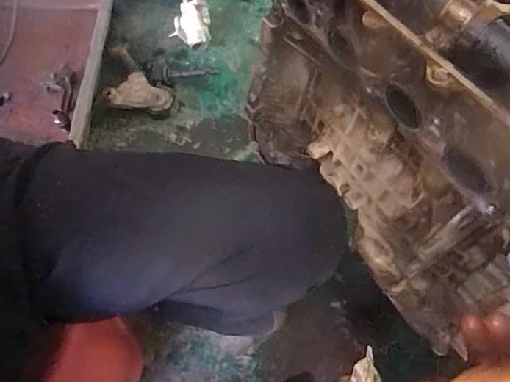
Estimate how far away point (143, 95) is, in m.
0.880
